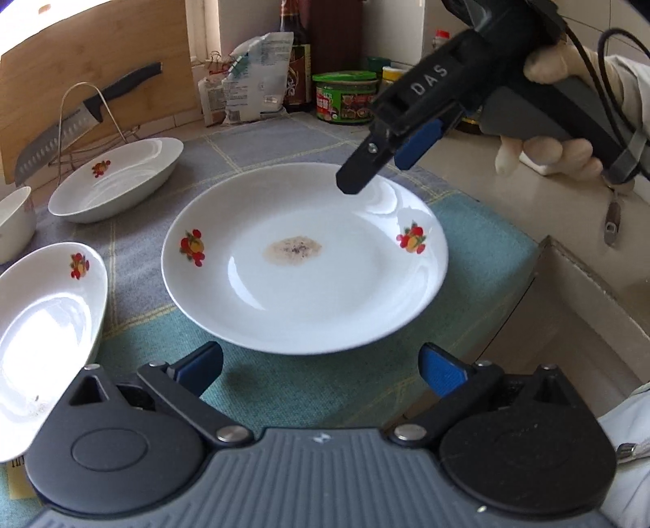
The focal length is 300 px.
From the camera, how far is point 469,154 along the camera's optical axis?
37.6 cm

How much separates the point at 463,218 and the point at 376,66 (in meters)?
0.34

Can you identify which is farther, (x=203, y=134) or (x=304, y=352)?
(x=203, y=134)

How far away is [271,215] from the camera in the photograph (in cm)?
23.8

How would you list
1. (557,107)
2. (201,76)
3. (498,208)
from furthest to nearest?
1. (201,76)
2. (498,208)
3. (557,107)

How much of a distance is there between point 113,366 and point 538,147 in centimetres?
29.0

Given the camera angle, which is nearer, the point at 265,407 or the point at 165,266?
the point at 265,407

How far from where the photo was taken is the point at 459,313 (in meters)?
0.18

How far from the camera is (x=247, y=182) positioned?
0.24 metres

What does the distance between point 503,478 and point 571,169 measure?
0.18 meters

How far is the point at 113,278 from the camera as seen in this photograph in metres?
0.20

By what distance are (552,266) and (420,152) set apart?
181 mm

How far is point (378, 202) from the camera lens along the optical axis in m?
0.23

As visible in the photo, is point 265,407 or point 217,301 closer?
point 265,407

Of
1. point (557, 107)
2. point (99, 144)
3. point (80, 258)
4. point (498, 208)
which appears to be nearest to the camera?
point (557, 107)

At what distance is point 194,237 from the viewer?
199 mm

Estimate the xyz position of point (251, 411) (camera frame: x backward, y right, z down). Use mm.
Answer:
(-136, -35, 69)

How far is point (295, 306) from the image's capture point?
0.18 metres

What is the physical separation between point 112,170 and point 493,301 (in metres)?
0.46

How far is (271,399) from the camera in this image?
0.14 m

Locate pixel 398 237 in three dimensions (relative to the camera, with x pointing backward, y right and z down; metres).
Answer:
(-0.211, 0.054, -0.024)

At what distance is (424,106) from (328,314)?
0.395 feet

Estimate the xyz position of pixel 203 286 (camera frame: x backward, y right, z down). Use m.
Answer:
(-0.177, -0.074, 0.009)
